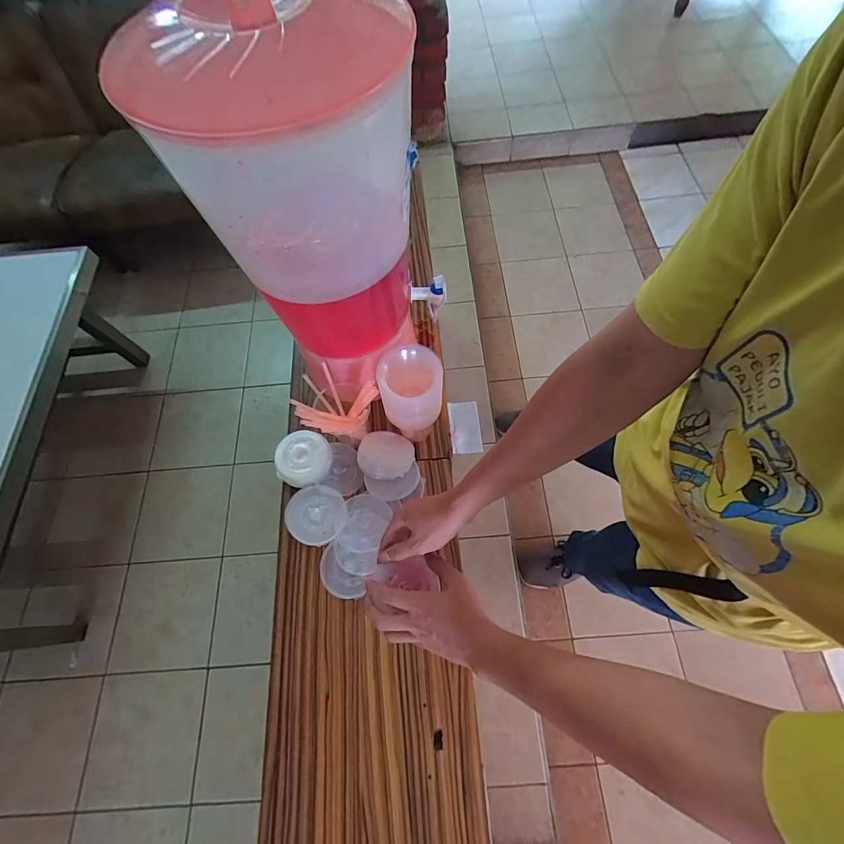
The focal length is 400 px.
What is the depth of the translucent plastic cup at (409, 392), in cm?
57.5
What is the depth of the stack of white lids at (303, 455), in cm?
67.0
